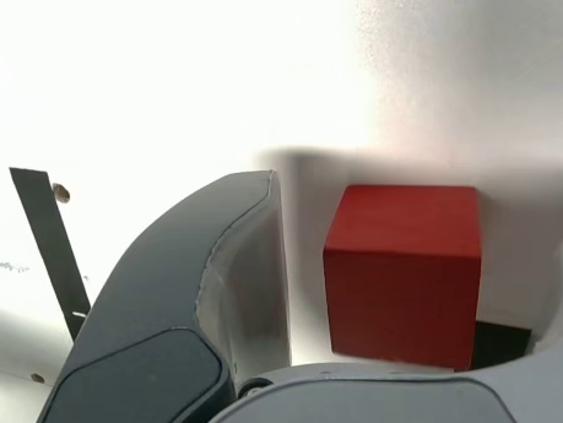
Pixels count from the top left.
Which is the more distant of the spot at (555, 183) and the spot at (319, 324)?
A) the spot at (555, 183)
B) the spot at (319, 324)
B) the spot at (319, 324)
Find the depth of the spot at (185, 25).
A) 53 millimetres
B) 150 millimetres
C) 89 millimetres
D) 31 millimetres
B) 150 millimetres
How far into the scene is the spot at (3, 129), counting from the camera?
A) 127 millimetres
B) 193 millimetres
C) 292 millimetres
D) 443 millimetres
B) 193 millimetres
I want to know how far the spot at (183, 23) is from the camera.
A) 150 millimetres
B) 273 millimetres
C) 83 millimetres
A) 150 millimetres
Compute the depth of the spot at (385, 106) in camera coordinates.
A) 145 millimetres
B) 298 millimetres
A) 145 millimetres
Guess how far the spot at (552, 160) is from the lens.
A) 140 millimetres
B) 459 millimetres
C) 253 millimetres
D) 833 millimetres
A) 140 millimetres
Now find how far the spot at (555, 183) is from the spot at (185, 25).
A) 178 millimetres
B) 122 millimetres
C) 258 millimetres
B) 122 millimetres
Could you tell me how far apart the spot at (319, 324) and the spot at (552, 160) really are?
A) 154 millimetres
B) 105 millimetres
B) 105 millimetres
